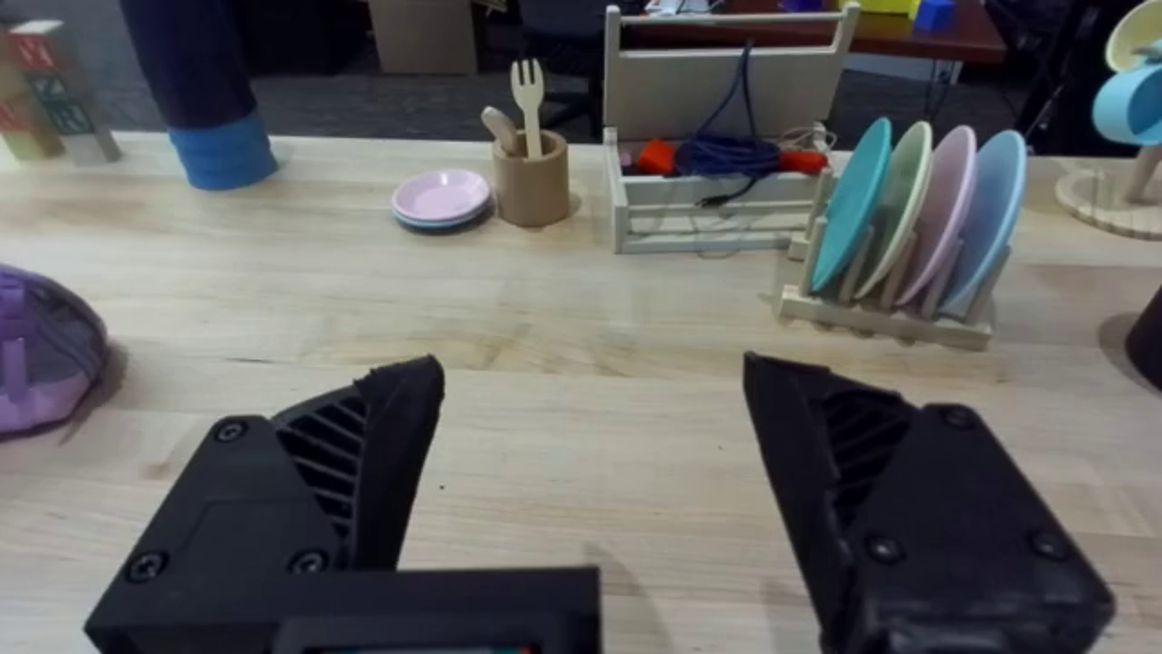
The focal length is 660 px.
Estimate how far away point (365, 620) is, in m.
0.092
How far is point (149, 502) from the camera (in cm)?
33.5
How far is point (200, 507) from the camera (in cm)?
12.0
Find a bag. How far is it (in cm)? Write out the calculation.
Position in the image: (55, 342)
Endpoints: (54, 282), (54, 422)
Apparent size = 422 − 282 = 140 px
Actual size ≈ 7.8 cm
Distance = focal length × actual size / apparent size = 660 × 7.8 / 140 = 36.8 cm
